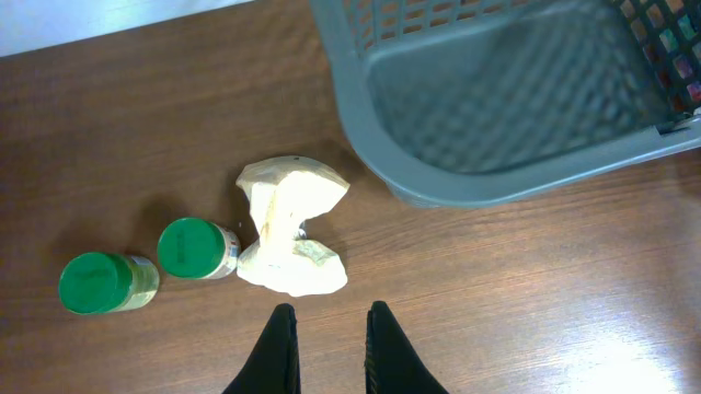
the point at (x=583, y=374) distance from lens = 408 mm
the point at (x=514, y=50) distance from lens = 484 mm
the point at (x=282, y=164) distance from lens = 438 mm
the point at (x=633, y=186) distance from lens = 452 mm
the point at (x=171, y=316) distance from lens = 449 mm
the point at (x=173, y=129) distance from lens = 507 mm
